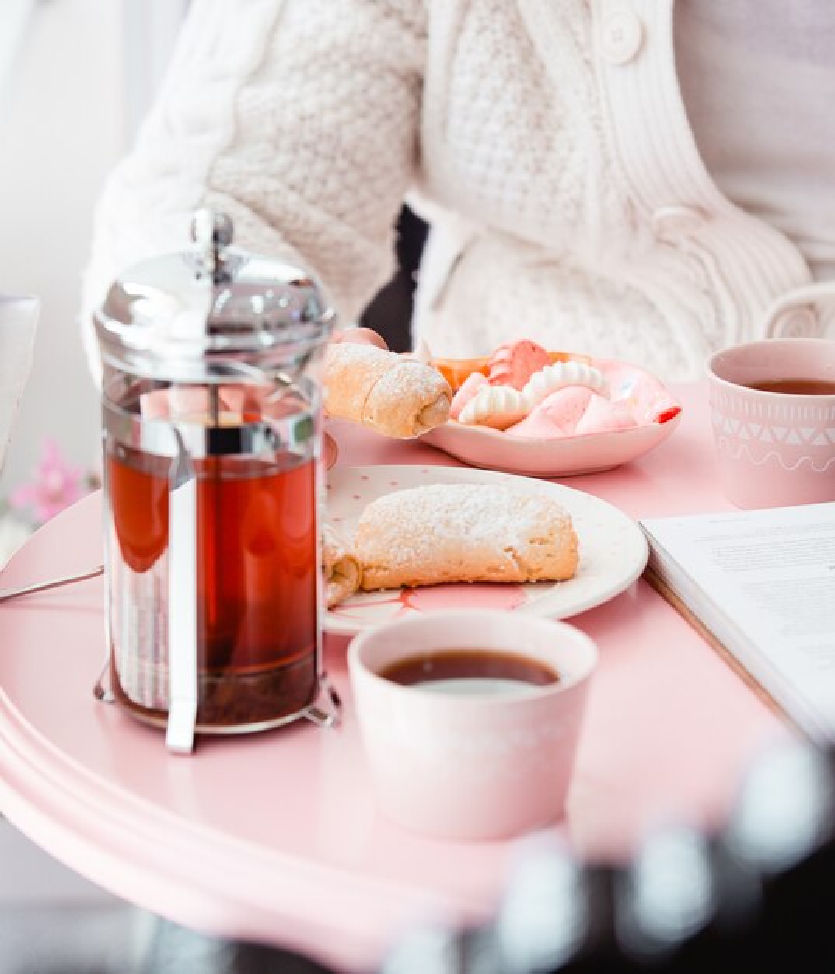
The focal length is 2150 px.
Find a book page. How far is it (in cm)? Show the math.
Location: (761, 596)
Endpoints: (705, 515), (832, 736)
Size in the image = √((832 − 705)² + (736 − 515)²) = 255 px
Real size ≈ 12.0 cm
Distance from the camera = focal length × real size / size in the image = 2150 × 12.0 / 255 = 101.2 cm
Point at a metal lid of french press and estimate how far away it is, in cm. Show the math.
Location: (210, 310)
Endpoints: (95, 319), (331, 307)
Size in the image = √((331 − 95)² + (319 − 307)²) = 236 px
Real size ≈ 9.4 cm
Distance from the camera = focal length × real size / size in the image = 2150 × 9.4 / 236 = 85.6 cm
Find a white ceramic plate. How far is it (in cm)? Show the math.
Location: (543, 598)
Endpoints: (328, 520), (646, 560)
Size in the image = √((646 − 328)² + (560 − 520)²) = 321 px
Real size ≈ 15.5 cm
Distance from the camera = focal length × real size / size in the image = 2150 × 15.5 / 321 = 103.8 cm
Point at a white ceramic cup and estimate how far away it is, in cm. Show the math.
Location: (470, 732)
Endpoints: (364, 744), (582, 707)
Size in the image = √((582 − 364)² + (744 − 707)²) = 221 px
Real size ≈ 8.5 cm
Distance from the camera = focal length × real size / size in the image = 2150 × 8.5 / 221 = 82.7 cm
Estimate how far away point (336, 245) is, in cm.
164.0
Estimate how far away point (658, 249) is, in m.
1.642
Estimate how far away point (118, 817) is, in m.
0.863
